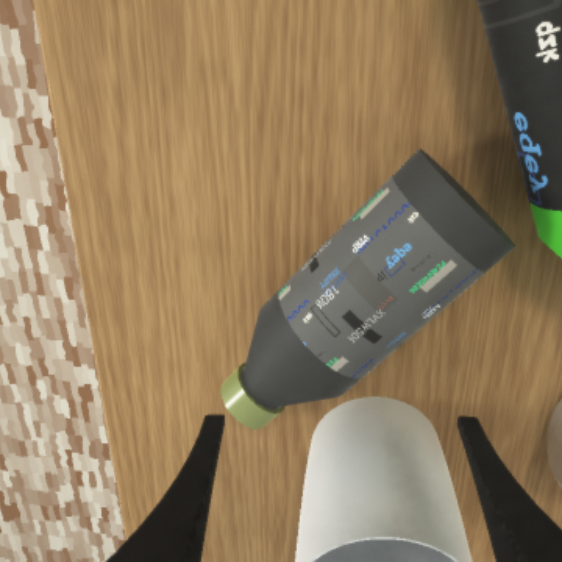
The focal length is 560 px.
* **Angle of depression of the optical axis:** 65 degrees
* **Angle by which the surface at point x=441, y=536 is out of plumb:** 0 degrees
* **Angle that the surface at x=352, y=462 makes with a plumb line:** 1 degree
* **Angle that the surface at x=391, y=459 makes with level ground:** 89 degrees
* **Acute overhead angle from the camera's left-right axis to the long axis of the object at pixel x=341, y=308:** 49 degrees
